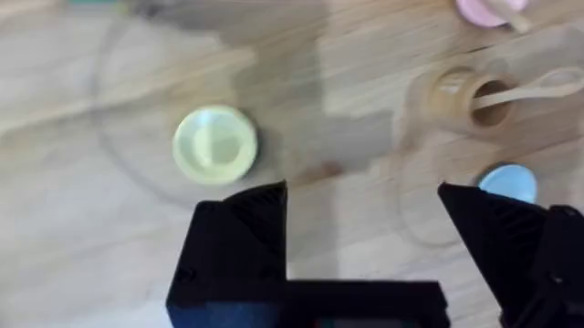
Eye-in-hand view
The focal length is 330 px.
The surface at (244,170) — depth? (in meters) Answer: The depth is 0.341 m.
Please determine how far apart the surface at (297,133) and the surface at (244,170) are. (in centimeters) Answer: Roughly 6.8 cm in a straight line.
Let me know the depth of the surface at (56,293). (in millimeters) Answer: Approximately 363 mm.
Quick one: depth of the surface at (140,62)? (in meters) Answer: 0.307 m, roughly.
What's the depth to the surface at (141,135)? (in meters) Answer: Somewhere near 0.327 m.
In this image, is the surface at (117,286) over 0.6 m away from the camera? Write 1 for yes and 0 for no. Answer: 0
